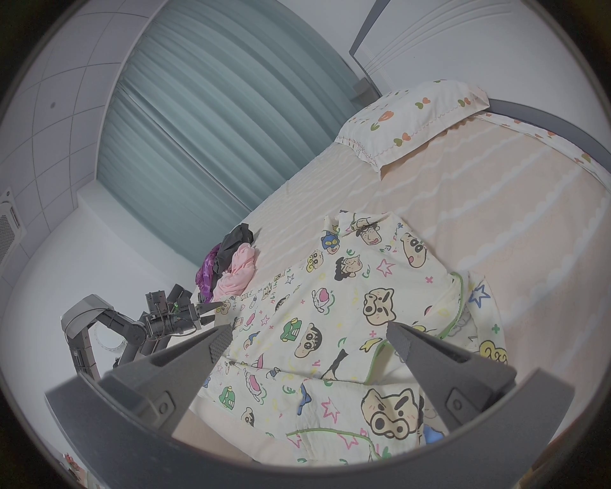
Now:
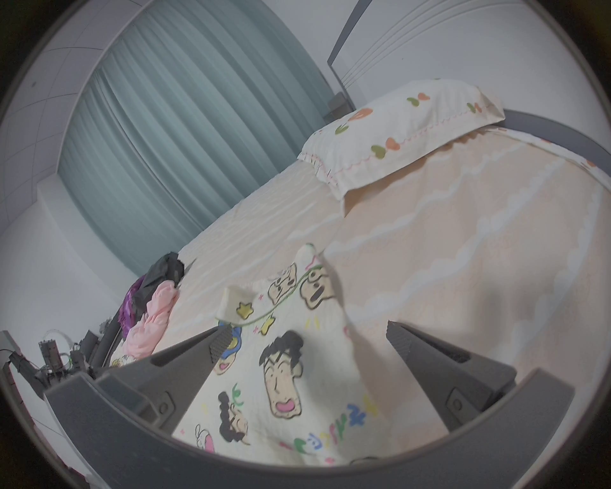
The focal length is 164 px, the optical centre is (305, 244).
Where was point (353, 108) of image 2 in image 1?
[378, 93]
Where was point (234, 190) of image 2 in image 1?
[275, 173]
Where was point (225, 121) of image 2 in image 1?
[262, 112]
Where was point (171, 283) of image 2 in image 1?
[248, 244]
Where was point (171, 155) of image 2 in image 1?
[214, 148]
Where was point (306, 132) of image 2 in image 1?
[337, 116]
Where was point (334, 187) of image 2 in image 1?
[374, 165]
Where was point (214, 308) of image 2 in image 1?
[305, 241]
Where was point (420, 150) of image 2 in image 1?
[424, 138]
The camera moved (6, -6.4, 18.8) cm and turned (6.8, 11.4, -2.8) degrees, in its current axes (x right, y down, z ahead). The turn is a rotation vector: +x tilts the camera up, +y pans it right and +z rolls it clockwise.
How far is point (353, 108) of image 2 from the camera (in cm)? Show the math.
Match in image 1: (378, 93)
Lens distortion: too large to triangulate
Depth by eye ≈ 78.5 cm
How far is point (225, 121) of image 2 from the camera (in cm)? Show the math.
Match in image 1: (262, 112)
Lens distortion: too large to triangulate
Depth by eye ≈ 101.5 cm
